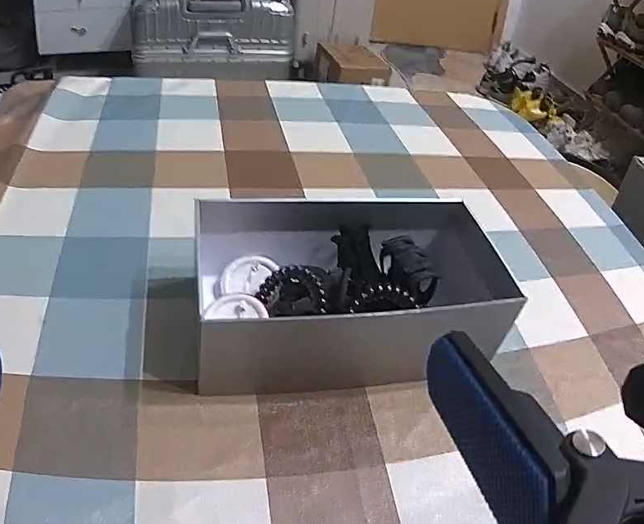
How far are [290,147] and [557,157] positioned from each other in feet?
1.127

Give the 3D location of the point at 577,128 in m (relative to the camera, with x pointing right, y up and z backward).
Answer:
(1.005, 0.464, -1.713)

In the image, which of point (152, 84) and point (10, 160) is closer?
point (10, 160)

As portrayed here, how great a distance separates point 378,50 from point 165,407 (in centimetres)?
214.8

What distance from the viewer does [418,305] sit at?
0.313 m

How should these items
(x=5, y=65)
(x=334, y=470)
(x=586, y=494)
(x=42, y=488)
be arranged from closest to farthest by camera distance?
1. (x=586, y=494)
2. (x=42, y=488)
3. (x=334, y=470)
4. (x=5, y=65)

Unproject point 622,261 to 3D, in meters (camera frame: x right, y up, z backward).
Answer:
(0.299, -0.010, -0.434)

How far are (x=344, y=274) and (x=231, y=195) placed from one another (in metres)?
0.162

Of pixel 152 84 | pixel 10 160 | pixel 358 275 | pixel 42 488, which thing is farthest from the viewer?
pixel 152 84

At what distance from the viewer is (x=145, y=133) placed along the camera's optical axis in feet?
1.526

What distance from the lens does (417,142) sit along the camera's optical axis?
53.8 centimetres

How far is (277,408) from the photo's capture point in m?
0.271

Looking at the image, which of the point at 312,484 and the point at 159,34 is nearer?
the point at 312,484

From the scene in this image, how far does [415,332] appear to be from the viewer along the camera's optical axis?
0.870ft

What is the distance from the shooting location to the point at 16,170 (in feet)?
1.257

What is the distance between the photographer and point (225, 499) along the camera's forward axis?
0.740 ft

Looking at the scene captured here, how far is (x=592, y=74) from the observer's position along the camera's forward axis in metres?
1.835

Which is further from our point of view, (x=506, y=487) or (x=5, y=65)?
(x=5, y=65)

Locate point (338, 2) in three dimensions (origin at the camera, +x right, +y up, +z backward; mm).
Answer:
(85, 855, -1532)

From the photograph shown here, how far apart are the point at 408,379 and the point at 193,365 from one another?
12.8cm

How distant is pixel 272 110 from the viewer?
0.543m

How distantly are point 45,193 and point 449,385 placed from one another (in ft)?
1.223

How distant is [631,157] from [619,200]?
47.00 inches
